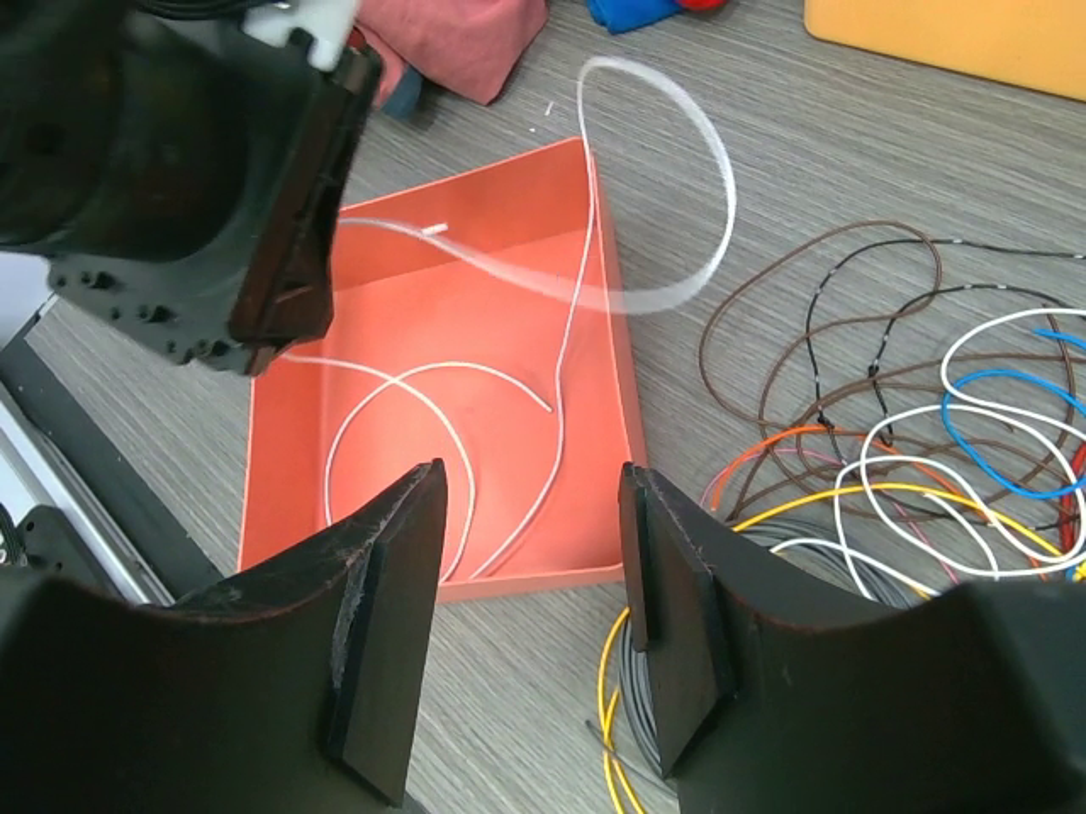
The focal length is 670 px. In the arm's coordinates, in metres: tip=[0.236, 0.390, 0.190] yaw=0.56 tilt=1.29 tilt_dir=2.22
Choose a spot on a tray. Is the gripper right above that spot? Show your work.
Tray: pixel (443, 289)
Going straight down, the gripper lands at: (650, 586)
Gap right in the picture ≈ -0.109 m
Gap up in the picture ≈ 0.170 m
Picture right, in the arm's axes = (cos(yaw), sin(yaw)) = (cos(0.56), sin(0.56)) = (0.847, 0.531)
Picture up, in the arm's axes = (-sin(yaw), cos(yaw)) = (-0.531, 0.847)
Move = gap right * picture right + gap up * picture up = -0.109 * (0.847, 0.531) + 0.170 * (-0.531, 0.847) = (-0.183, 0.086) m
Target = tip + move = (0.236, 0.390) + (-0.183, 0.086) = (0.053, 0.476) m
Distance to move = sqrt((-0.183)^2 + 0.086^2) = 0.202 m
Lined up (within 0.02 m)? 0.202 >= 0.02, so no
